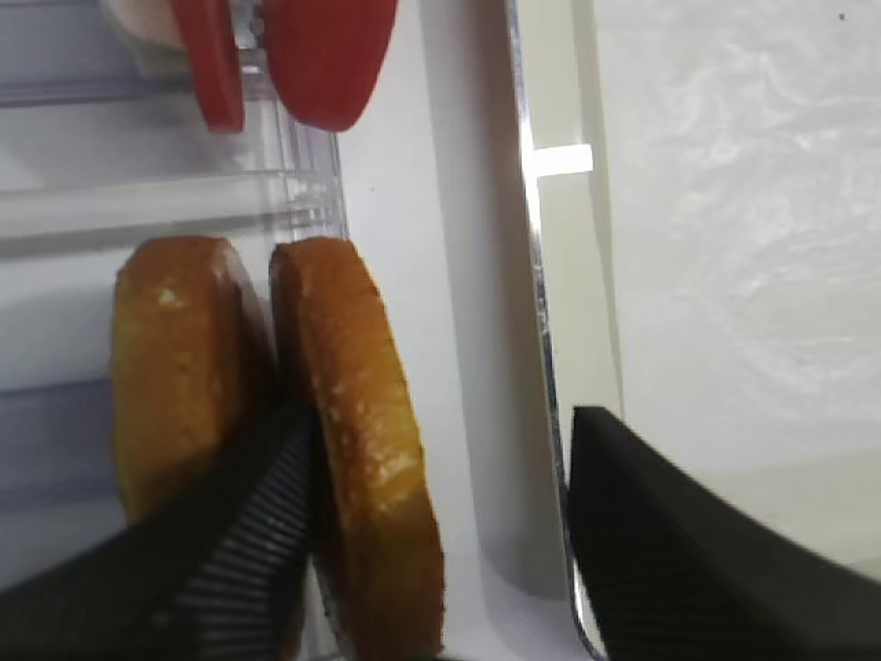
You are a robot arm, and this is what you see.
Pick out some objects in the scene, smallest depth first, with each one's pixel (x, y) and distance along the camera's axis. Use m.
1. orange brown wooden object: [381, 555], 0.110 m
2. orange brown wooden object: [193, 365], 0.111 m
3. red plastic utensil: [205, 26], 0.146 m
4. red plastic utensil: [326, 57], 0.155 m
5. clear plastic organizer: [99, 159], 0.199 m

